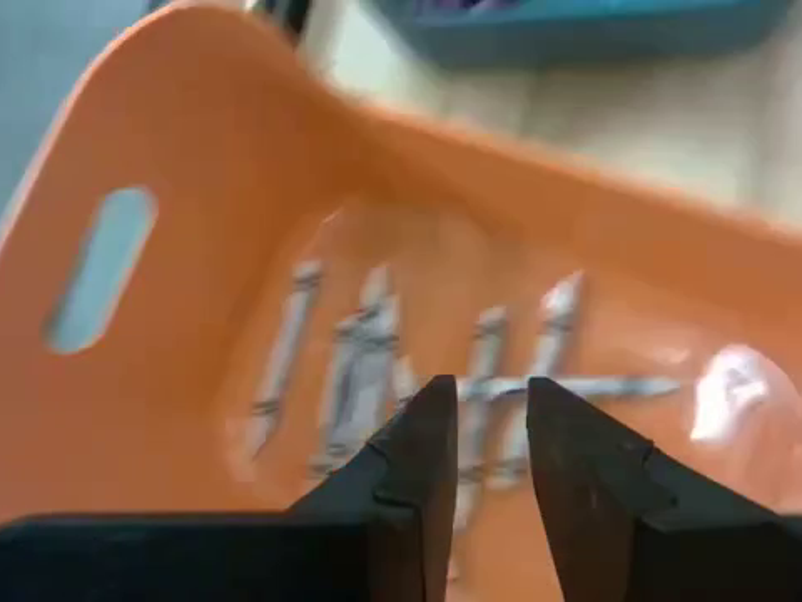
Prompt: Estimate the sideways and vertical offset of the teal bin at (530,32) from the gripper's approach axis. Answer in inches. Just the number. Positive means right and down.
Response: 1.0, -3.4

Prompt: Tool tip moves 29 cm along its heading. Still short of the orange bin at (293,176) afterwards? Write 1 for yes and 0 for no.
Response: 0

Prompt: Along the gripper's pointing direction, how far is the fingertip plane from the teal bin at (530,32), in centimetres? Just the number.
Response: 15.1

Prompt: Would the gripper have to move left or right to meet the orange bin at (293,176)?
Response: left

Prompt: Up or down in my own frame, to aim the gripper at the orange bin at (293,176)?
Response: up

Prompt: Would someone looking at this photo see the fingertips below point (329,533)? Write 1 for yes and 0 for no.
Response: 0

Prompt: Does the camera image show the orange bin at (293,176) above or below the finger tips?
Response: above

